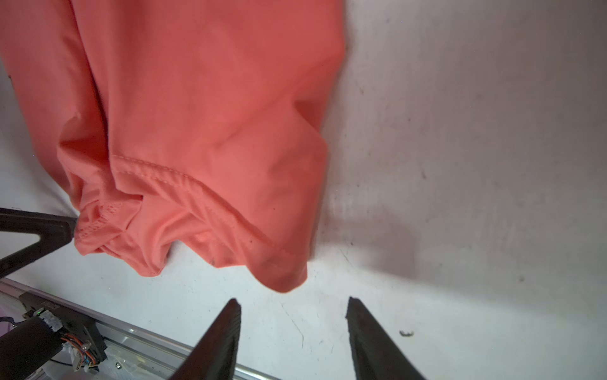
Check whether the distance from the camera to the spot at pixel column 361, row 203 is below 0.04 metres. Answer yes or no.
No.
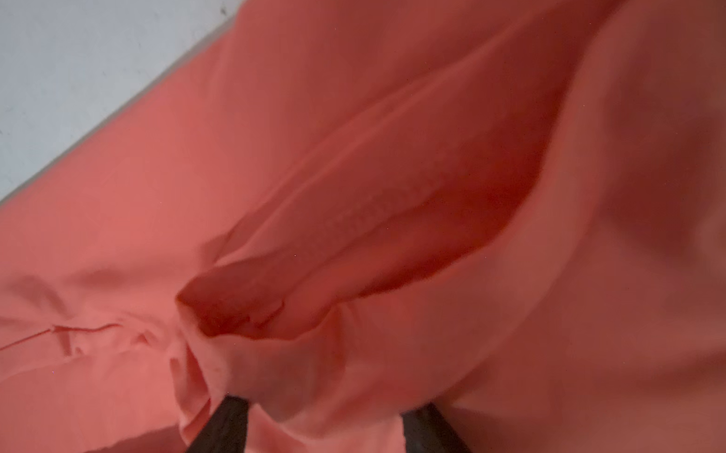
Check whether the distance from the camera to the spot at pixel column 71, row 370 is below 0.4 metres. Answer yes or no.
Yes.
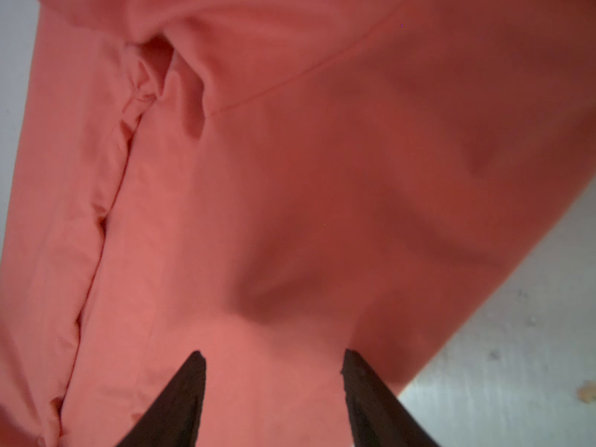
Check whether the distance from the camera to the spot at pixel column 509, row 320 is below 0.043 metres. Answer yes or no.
No.
